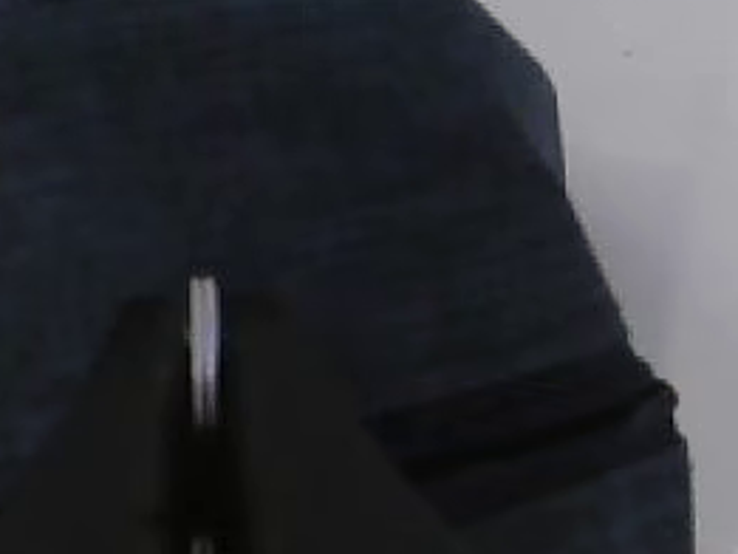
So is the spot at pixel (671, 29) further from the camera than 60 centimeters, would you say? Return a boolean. false
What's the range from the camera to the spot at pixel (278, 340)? roughly 10.8 centimeters
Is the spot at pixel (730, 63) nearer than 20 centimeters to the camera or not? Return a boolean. false
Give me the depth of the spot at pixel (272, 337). roughly 10.9 centimeters
